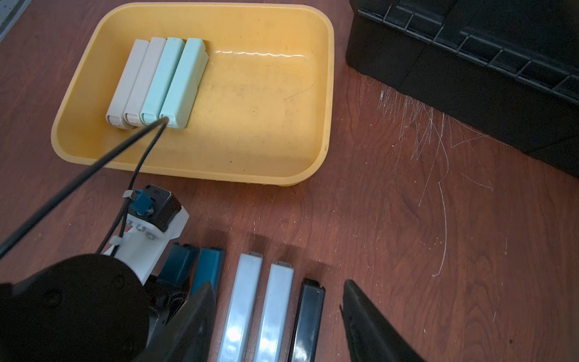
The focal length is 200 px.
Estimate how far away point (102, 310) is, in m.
0.117
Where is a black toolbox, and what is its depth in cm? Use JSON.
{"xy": [485, 59], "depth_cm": 21.3}
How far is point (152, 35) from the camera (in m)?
0.343
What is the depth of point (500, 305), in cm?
23.8
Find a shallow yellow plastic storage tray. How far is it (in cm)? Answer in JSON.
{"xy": [256, 132], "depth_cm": 31.4}
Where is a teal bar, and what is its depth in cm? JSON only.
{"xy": [178, 106], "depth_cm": 29.8}
